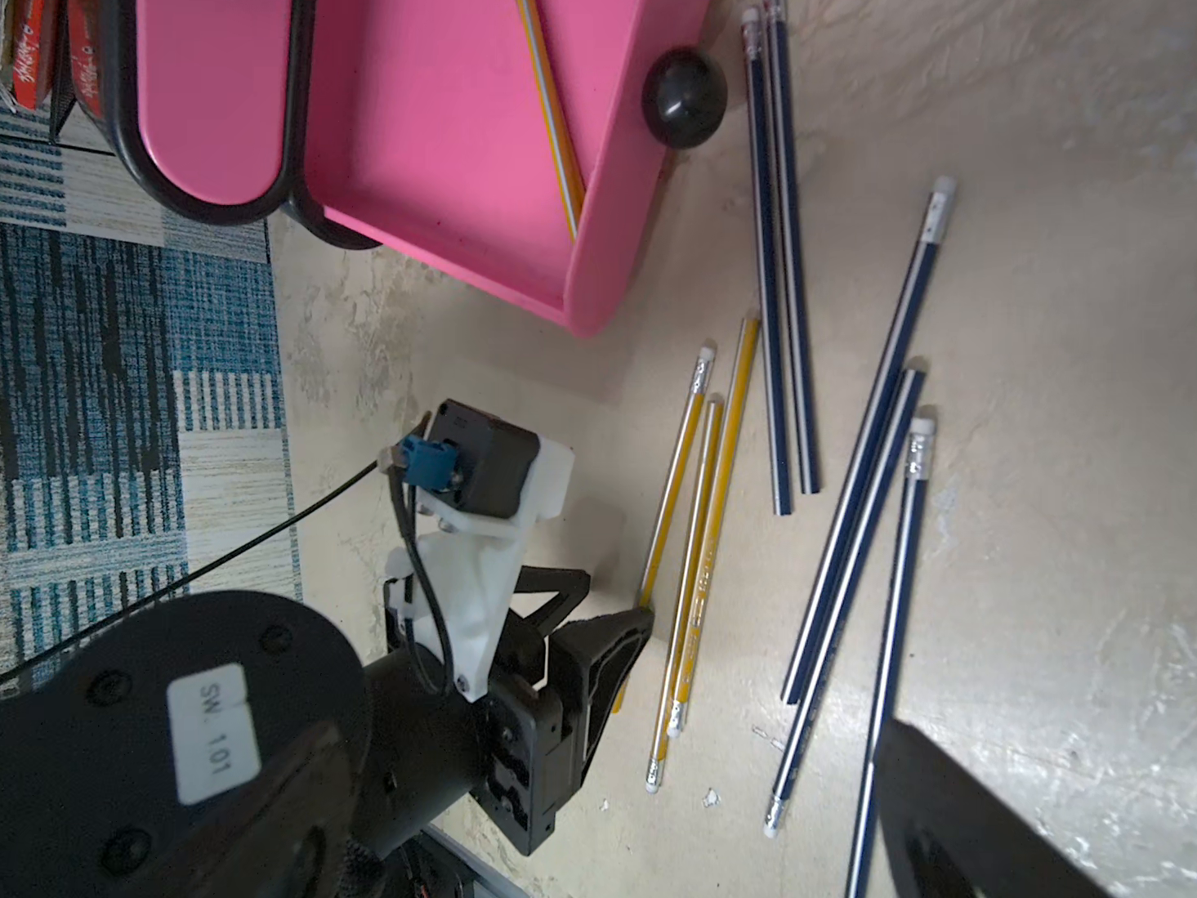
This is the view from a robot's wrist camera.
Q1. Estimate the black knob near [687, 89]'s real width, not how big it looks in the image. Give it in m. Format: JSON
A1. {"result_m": 0.030}

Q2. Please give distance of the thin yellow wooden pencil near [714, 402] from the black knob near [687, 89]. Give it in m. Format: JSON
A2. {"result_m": 0.114}

